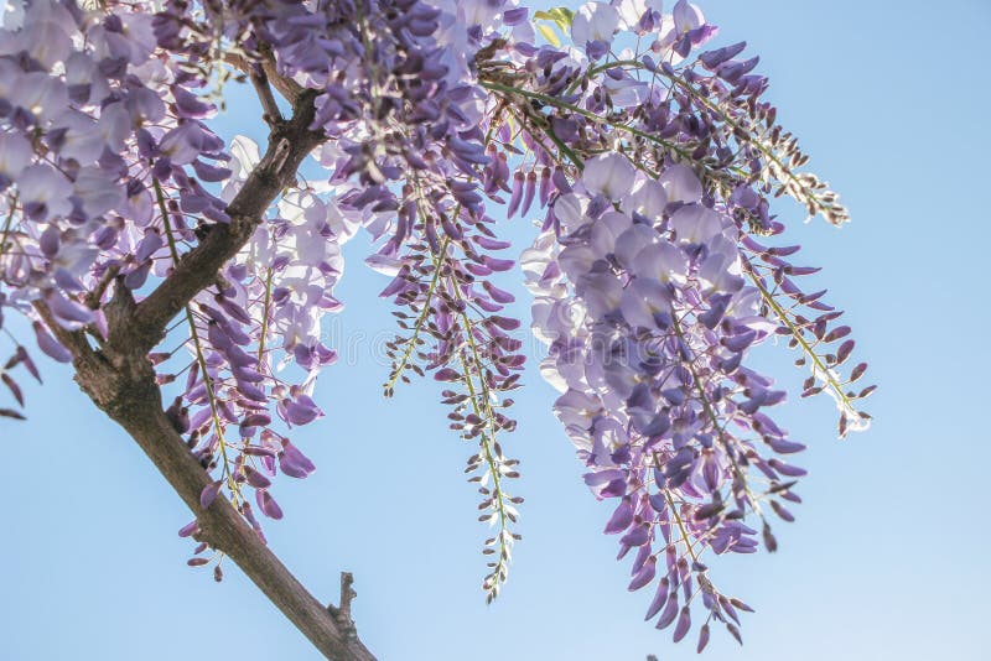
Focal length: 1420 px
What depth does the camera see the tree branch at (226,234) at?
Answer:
22.7 inches
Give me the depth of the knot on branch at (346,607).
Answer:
24.8 inches
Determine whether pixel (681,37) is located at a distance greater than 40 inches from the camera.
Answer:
Nope
